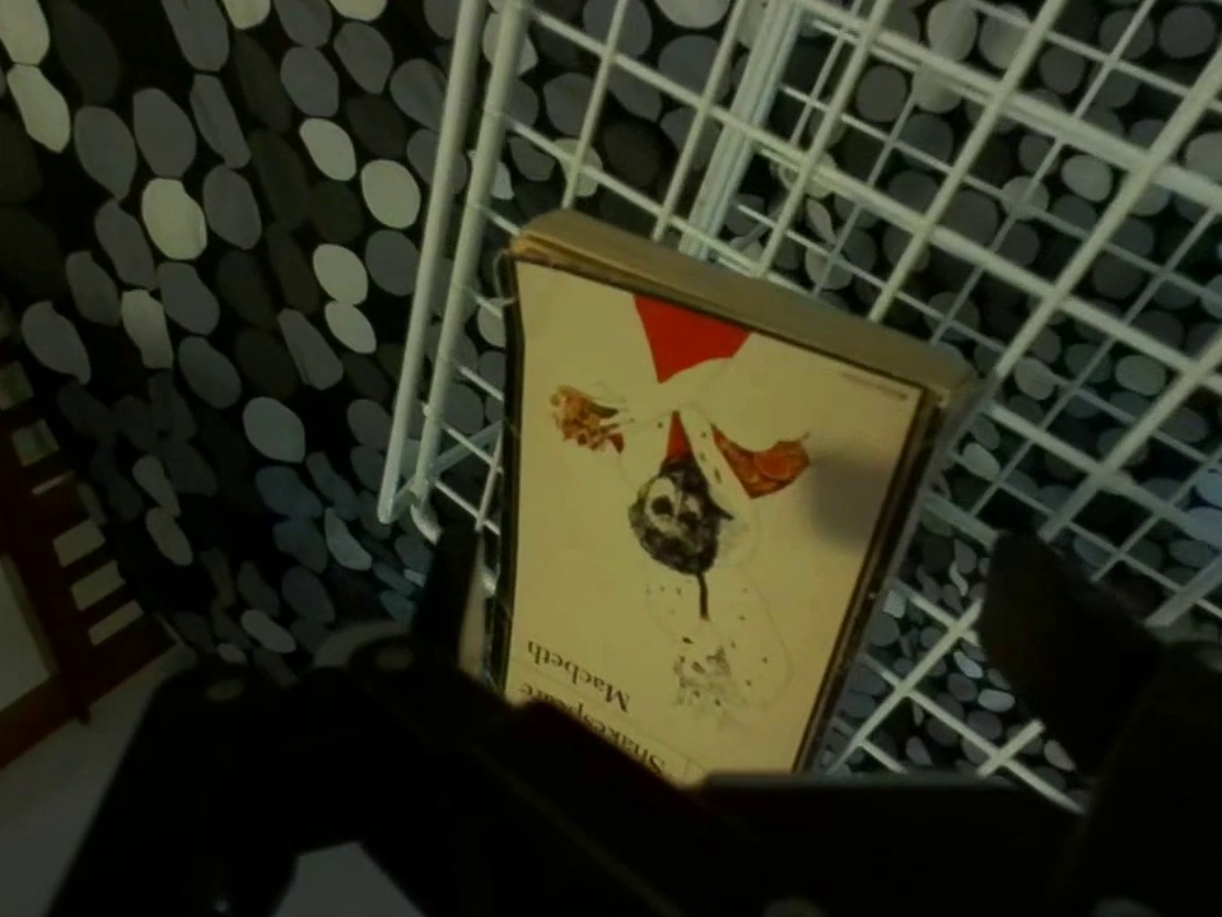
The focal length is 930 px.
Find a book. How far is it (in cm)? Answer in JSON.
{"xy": [730, 418], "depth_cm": 21.0}
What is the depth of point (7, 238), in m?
1.104
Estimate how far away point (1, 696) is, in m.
1.455
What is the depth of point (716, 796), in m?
0.091
